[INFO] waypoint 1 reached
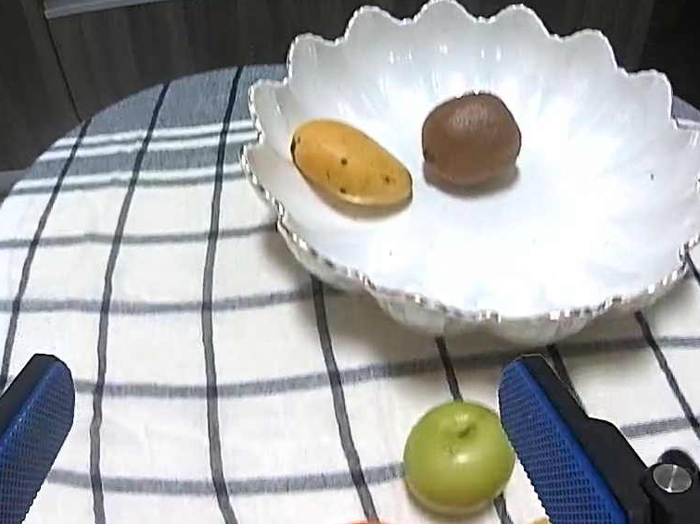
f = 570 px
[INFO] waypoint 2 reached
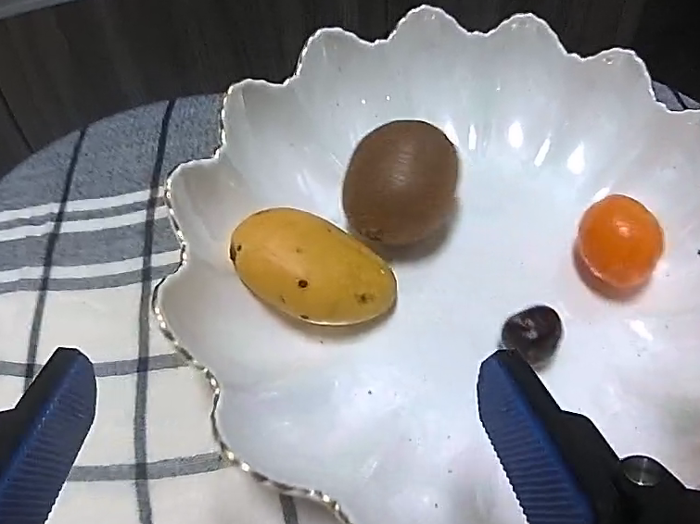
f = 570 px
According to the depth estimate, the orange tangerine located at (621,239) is 232 mm from the camera.
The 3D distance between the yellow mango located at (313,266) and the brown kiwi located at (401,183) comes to 59 mm.
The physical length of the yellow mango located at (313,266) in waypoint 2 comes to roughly 80 mm.
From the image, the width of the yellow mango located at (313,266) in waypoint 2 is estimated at 47 mm.
